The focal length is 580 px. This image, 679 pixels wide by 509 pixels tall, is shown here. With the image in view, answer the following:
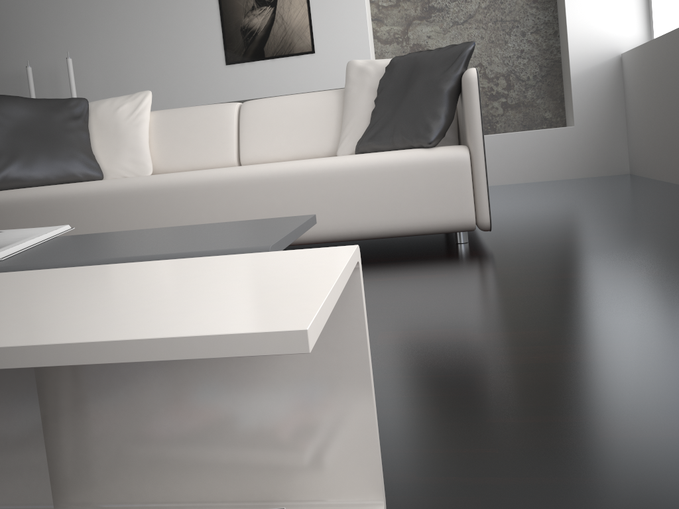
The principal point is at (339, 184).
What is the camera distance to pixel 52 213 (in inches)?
93.6

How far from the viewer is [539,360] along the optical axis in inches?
41.9

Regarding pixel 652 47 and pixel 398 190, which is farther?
pixel 652 47

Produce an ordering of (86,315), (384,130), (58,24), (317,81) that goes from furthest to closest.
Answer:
1. (58,24)
2. (317,81)
3. (384,130)
4. (86,315)

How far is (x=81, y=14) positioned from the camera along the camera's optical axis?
4936 millimetres

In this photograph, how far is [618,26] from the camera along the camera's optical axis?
4195mm

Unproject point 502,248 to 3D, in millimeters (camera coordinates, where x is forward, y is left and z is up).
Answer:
(2080, -582, -230)

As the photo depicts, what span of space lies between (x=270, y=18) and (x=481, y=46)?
1.69 m

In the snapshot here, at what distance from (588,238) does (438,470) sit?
5.17 ft

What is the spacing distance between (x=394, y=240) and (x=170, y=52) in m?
3.15

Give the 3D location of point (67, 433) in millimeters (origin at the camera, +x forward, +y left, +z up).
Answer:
(710, 330, -302)

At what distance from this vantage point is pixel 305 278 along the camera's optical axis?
503 millimetres

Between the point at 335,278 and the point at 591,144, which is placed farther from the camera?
the point at 591,144

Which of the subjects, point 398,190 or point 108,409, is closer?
point 108,409

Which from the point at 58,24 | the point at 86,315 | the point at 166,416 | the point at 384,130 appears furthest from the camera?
the point at 58,24

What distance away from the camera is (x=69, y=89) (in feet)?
16.5

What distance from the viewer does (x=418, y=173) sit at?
216 centimetres

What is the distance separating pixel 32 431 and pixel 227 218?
164 centimetres

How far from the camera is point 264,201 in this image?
2251 mm

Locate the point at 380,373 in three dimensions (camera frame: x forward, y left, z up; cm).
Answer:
(108, -8, -35)

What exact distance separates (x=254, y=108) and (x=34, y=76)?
3160 millimetres

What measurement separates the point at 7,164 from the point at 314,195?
138cm

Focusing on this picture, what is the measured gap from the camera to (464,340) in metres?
1.20
